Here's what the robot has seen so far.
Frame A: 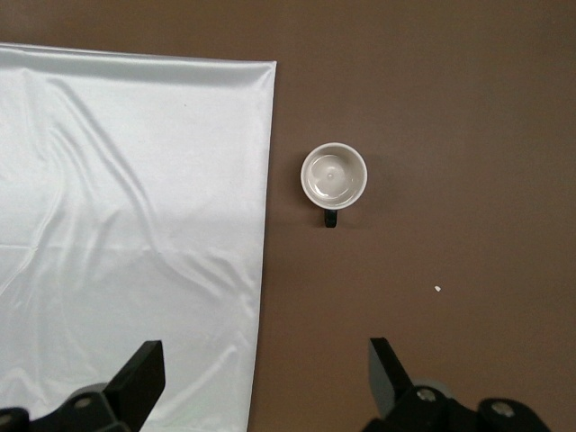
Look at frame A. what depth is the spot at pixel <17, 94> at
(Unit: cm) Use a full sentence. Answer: The depth at the spot at pixel <17, 94> is 59 centimetres.
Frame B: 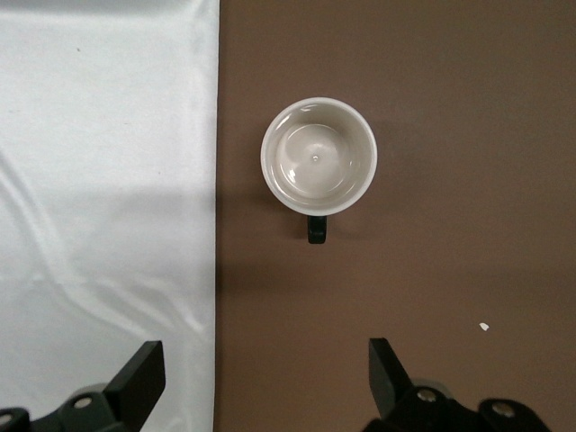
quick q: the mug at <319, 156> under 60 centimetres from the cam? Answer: yep
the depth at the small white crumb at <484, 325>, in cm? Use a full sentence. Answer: Relative to the camera, the small white crumb at <484, 325> sits at a depth of 38 centimetres.
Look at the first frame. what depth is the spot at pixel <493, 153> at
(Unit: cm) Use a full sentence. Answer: Along the camera's viewing axis, the spot at pixel <493, 153> is 56 centimetres out.
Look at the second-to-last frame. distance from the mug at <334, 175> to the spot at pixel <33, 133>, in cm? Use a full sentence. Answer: In the real scene, the mug at <334, 175> and the spot at pixel <33, 133> are separated by 52 centimetres, point to point.
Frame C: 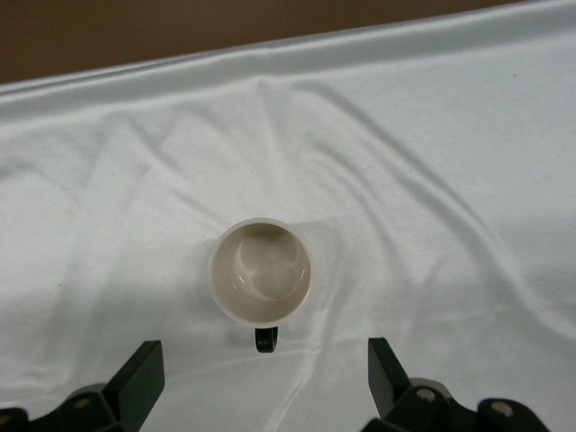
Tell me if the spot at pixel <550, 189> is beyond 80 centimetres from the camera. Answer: nope
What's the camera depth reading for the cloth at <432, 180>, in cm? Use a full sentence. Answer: In this image, the depth of the cloth at <432, 180> is roughly 38 centimetres.
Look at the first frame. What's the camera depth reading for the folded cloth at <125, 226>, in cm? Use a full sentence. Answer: Looking through the camera, the folded cloth at <125, 226> is about 61 centimetres away.
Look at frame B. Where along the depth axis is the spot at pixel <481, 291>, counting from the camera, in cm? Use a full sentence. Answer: The spot at pixel <481, 291> lies at roughly 38 centimetres from the camera.
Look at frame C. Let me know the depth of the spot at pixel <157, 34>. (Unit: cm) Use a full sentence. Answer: The spot at pixel <157, 34> is at a depth of 40 centimetres.
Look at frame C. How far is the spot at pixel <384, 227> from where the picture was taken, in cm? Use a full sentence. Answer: The spot at pixel <384, 227> lies at roughly 38 centimetres from the camera.
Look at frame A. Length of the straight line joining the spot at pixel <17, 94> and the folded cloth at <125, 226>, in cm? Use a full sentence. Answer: Going straight from the spot at pixel <17, 94> to the folded cloth at <125, 226> covers 29 centimetres.
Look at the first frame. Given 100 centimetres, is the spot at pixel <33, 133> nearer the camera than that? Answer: yep
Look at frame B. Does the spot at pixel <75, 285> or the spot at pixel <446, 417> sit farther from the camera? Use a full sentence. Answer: Depth comparison of the spot at pixel <75, 285> and the spot at pixel <446, 417>: the farther is the spot at pixel <75, 285>.
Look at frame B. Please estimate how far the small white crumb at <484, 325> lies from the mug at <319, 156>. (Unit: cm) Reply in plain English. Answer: Straight-line distance, the small white crumb at <484, 325> to the mug at <319, 156>: 26 centimetres.
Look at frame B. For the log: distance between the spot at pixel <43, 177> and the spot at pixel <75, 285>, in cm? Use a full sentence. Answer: The real-world distance between the spot at pixel <43, 177> and the spot at pixel <75, 285> is approximately 13 centimetres.
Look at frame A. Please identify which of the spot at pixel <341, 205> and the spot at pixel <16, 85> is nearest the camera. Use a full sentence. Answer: Between the spot at pixel <341, 205> and the spot at pixel <16, 85>, the one that comes first in depth is the spot at pixel <341, 205>.
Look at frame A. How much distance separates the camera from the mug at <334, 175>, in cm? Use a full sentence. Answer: The distance from the camera to the mug at <334, 175> is 58 centimetres.
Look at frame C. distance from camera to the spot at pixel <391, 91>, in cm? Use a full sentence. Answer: The camera is separated from the spot at pixel <391, 91> by 38 centimetres.
